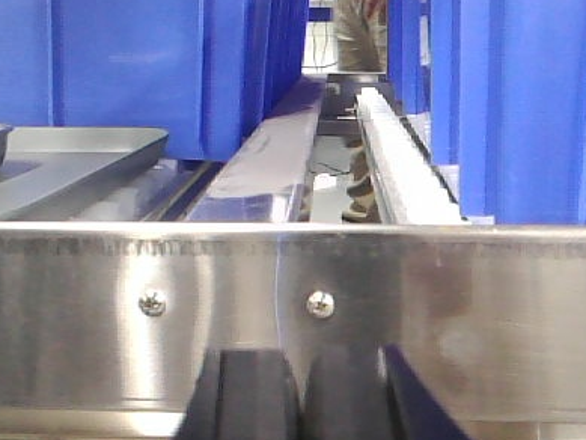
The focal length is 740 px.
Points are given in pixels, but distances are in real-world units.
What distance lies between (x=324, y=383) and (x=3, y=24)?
1.498 feet

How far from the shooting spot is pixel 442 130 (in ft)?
1.452

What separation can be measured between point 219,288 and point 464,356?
8.3cm

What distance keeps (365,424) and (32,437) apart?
201 mm

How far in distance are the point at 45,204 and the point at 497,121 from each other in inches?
7.23

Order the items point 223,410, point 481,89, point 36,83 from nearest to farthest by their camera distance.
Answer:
point 223,410 < point 481,89 < point 36,83

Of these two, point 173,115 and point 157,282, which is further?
point 173,115

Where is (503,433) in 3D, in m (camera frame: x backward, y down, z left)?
(-0.249, 0.070, -0.069)

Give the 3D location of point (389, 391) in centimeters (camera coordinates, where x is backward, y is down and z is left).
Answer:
(-9.8, 2.2, -1.2)

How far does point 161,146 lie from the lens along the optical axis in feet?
1.604

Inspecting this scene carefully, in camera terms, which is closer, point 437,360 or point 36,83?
point 437,360

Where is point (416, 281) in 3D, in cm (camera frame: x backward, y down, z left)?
(-24.0, 2.0, -4.0)

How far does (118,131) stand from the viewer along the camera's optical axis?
0.490 metres

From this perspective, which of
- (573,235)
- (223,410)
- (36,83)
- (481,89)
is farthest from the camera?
(36,83)

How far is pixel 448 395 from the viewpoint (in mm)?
246

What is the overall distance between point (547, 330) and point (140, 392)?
0.134 m

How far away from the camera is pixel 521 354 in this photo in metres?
0.242

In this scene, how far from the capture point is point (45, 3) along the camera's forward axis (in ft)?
1.578

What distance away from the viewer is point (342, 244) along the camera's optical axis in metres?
0.241

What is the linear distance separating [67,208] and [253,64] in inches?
8.98

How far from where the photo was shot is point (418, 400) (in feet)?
0.312

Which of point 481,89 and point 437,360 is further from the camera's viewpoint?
point 481,89

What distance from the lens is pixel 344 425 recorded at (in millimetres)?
92
